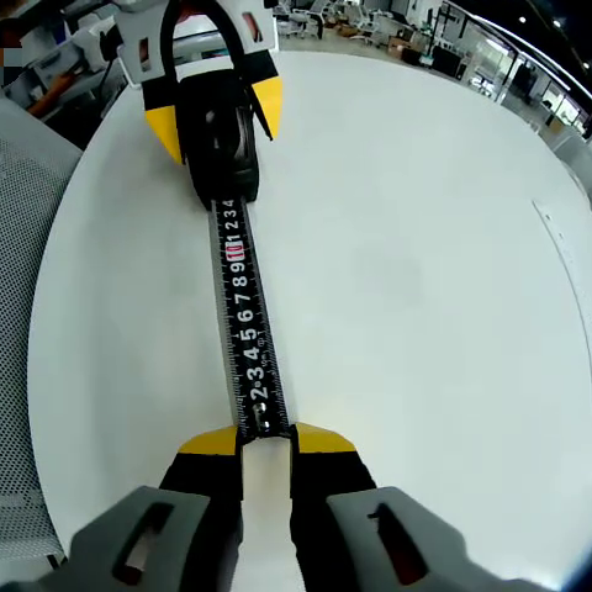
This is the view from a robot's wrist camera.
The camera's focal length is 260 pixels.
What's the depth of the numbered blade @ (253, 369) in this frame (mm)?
It's about 120mm away.
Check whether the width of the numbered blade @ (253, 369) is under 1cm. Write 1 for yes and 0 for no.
0
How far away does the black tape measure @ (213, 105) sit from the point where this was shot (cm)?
Approximately 11.5cm.
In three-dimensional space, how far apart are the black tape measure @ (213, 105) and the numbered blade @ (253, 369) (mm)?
It's about 146mm.
